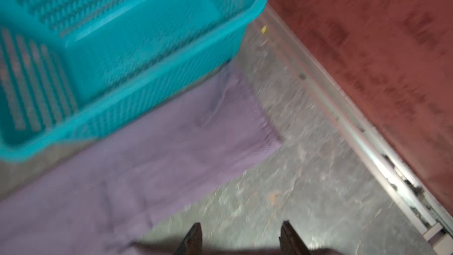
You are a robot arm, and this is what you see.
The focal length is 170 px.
| required lateral move for the teal basket seen at <101, 51> | left |
| gripper-frame vertical shift to the teal basket seen at <101, 51> | up: 0.077 meters |
| the teal basket seen at <101, 51> distance along gripper axis | 0.289 meters |
